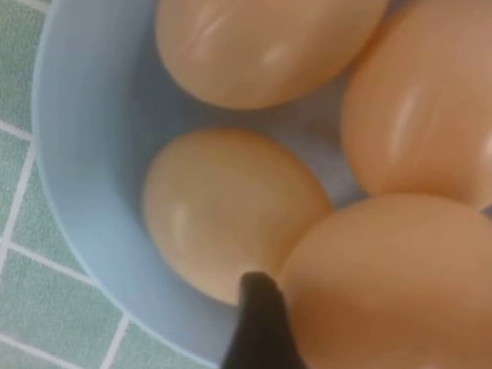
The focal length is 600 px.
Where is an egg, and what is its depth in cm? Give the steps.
Pixel: (231, 200)
Edge pixels: (173, 268), (277, 144)
Size in the image = sqrt((277 - 173)^2 + (268 - 144)^2) = 162 px
Physical size: about 4.1 cm
Depth = focal length * physical size / size in the image = 600 * 4.1 / 162 = 15.2 cm
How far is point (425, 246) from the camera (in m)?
0.108
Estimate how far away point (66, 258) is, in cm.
20.6
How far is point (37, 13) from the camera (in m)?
0.172
